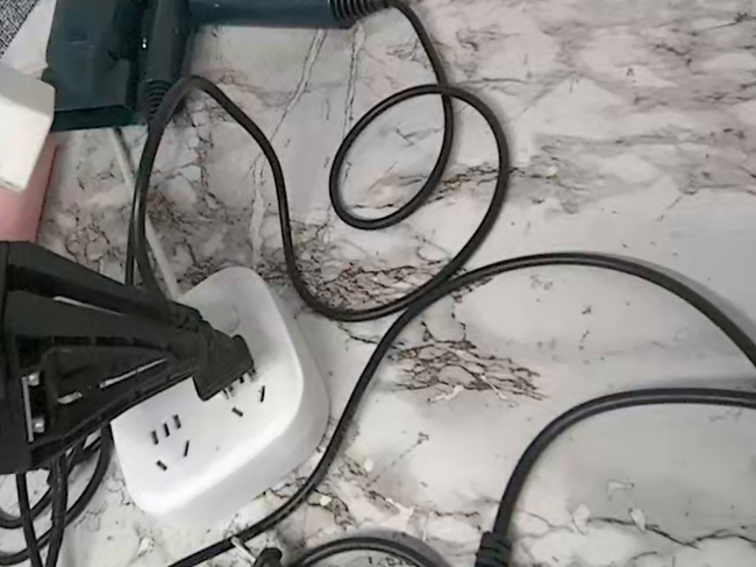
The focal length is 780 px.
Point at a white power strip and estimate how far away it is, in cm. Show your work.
Location: (214, 449)
Endpoints: (118, 466), (301, 337)
Size in pixels = √((301 − 118)² + (466 − 337)²) = 224 px
Real size ≈ 10.4 cm
Distance from the camera = focal length × real size / size in pixels = 780 × 10.4 / 224 = 36.2 cm
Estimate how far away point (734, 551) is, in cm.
25.8
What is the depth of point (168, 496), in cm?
34.5
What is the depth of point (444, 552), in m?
0.305
